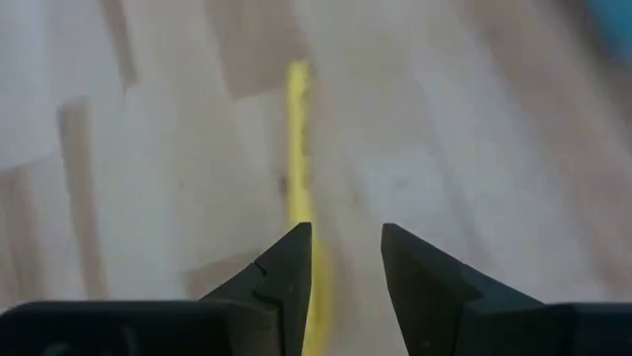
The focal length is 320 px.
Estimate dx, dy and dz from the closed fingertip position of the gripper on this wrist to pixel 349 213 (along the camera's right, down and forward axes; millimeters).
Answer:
(5, -2, 45)

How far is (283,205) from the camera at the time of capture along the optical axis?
0.156 meters

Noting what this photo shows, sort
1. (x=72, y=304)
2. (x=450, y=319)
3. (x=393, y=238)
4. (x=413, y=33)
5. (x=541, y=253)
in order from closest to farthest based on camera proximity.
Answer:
(x=72, y=304)
(x=450, y=319)
(x=393, y=238)
(x=541, y=253)
(x=413, y=33)

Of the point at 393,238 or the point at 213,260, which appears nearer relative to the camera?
the point at 393,238

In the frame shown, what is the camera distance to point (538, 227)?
0.496ft

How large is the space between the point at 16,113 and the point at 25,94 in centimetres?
1.1

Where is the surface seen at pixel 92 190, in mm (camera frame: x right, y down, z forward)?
(-112, 6, 159)

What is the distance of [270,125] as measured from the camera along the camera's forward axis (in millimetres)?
166

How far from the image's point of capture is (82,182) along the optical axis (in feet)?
0.525

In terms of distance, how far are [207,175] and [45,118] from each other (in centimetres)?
9.5

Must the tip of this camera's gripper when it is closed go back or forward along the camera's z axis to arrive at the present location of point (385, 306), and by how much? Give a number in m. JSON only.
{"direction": "forward", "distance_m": 0.035}

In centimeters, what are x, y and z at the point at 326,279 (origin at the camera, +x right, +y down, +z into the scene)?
(0.5, 4.6, 14.7)

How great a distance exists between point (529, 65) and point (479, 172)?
69 mm

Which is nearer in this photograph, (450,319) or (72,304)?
(72,304)

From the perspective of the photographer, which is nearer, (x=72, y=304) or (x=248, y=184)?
(x=72, y=304)

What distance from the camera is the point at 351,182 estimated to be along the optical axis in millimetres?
158

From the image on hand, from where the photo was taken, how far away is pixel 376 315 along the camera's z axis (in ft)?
0.469

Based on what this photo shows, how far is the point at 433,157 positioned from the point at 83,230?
0.574 feet

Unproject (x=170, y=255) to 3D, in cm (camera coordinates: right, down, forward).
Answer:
(-6.9, 3.6, 15.1)

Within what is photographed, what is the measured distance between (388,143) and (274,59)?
7.7 centimetres

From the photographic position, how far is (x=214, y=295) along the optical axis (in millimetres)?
62

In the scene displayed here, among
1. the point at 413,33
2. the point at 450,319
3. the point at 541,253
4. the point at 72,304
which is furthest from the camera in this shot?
the point at 413,33

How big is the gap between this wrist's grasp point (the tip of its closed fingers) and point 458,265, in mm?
42

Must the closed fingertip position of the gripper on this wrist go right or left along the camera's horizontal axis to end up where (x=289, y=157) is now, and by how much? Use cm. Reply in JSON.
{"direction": "left", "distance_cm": 2.4}

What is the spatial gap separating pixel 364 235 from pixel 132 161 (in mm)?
122

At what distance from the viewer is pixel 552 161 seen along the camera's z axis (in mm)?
159

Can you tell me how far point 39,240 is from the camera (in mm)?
153
